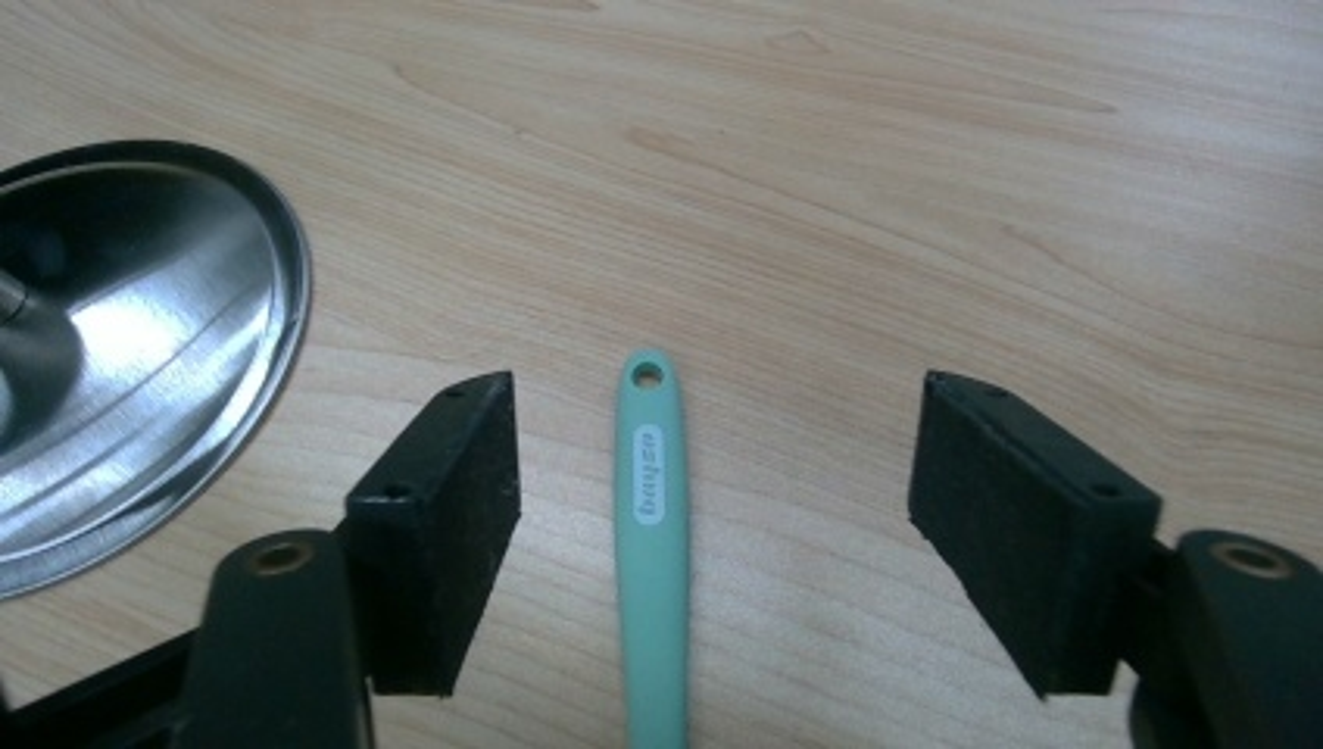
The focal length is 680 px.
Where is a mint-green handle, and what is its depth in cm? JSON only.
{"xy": [650, 457], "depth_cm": 16.3}
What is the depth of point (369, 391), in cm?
18.2
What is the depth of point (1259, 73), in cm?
21.7
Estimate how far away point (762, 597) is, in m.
0.155
